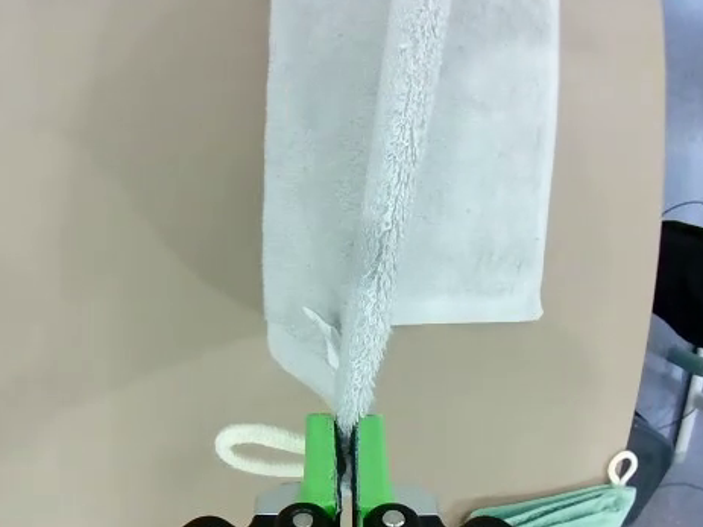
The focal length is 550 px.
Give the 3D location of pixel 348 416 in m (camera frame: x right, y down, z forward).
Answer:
(-0.001, 0.039, 0.138)

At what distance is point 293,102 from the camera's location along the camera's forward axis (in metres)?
0.290

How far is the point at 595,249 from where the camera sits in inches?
14.33

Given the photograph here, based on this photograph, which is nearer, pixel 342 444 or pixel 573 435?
pixel 342 444

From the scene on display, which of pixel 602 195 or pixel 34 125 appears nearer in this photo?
pixel 34 125

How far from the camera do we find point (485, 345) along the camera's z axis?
13.86 inches

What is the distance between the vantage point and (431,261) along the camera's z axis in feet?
1.081

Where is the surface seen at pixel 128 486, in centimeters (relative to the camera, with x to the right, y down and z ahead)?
(-13.9, 13.8, 30.6)

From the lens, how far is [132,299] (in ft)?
0.950

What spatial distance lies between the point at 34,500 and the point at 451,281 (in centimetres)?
30.3

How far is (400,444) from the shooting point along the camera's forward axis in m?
0.349

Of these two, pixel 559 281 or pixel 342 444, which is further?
pixel 559 281

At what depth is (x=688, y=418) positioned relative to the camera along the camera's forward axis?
1671mm

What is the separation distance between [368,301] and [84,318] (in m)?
0.210

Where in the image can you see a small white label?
(322,330)

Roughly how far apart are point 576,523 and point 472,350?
0.193m

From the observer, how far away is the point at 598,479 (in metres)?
0.410
